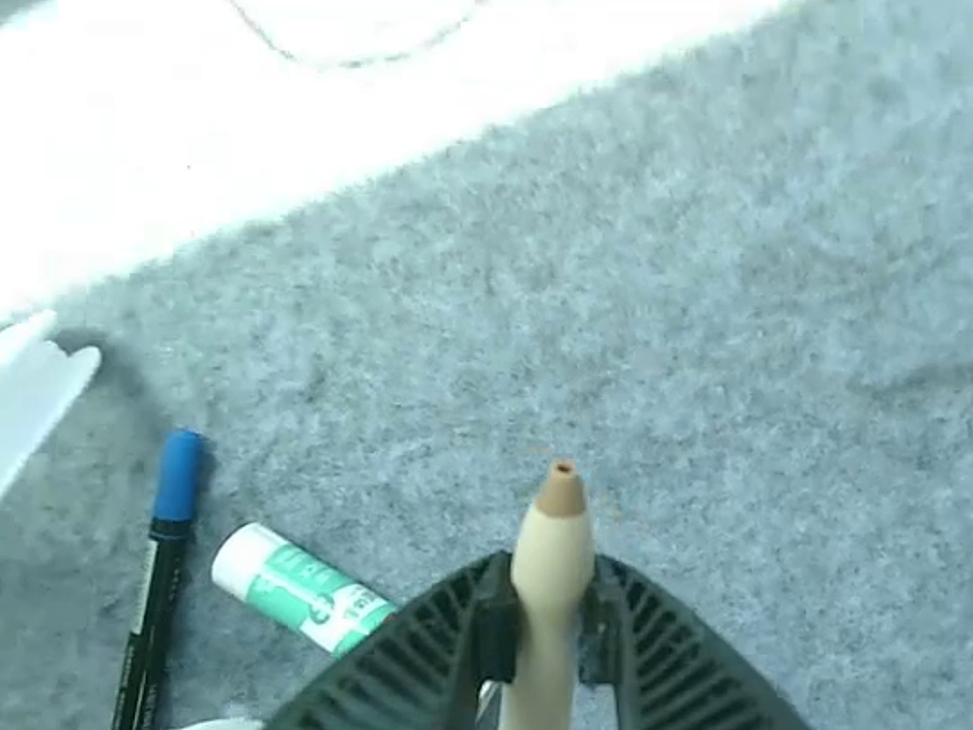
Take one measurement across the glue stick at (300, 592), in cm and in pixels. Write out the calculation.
True size ≈ 1.9 cm
Endpoints: (282, 623), (319, 560)
Size in the image = √((319 - 282)² + (623 - 560)²) = 73 px
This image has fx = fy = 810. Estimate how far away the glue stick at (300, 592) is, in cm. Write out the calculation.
Distance from the camera = focal length · true size / size in the image = 810 · 1.9 / 73 = 21.1 cm
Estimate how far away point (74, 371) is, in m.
0.231
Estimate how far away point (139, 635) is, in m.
0.233
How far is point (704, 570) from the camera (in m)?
0.210
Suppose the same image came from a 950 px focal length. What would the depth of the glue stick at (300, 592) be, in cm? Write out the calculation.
Distance from the camera = focal length · true size / size in the image = 950 · 1.9 / 73 = 24.7 cm
